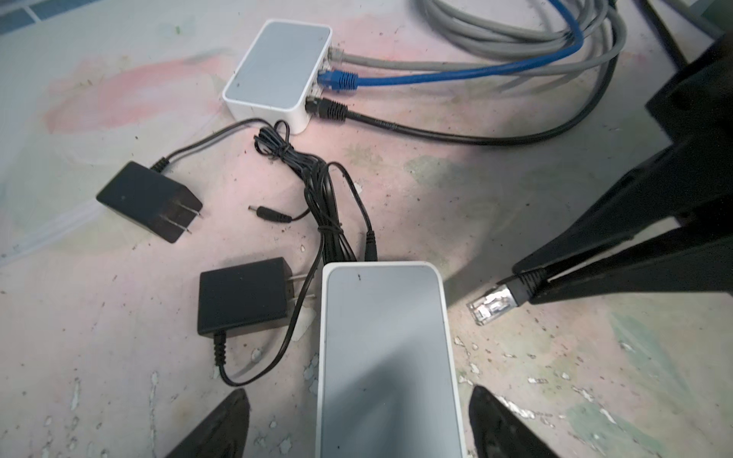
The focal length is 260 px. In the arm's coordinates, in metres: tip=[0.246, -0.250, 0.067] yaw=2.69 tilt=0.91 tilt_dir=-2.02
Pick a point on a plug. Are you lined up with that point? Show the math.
Plug: pixel (151, 199)
Where the gripper would land if lowered vertically: (354, 394)
Error right in the image ≈ -0.136 m
Error up in the image ≈ 0.110 m
Image right, in the arm's axes = (cos(yaw), sin(yaw)) = (cos(2.69), sin(2.69)) = (-0.900, 0.436)
Image up, in the arm's axes = (-sin(yaw), cos(yaw)) = (-0.436, -0.900)
Move = error right * image right + error up * image up = -0.136 * (-0.900, 0.436) + 0.110 * (-0.436, -0.900) = (0.074, -0.158) m
Goal = tip + move = (0.246, -0.250) + (0.074, -0.158) = (0.320, -0.408) m
Distance to move = sqrt(0.074^2 + (-0.158)^2) = 0.174 m
Lined up (within 0.02 m)? 0.174 >= 0.02, so no
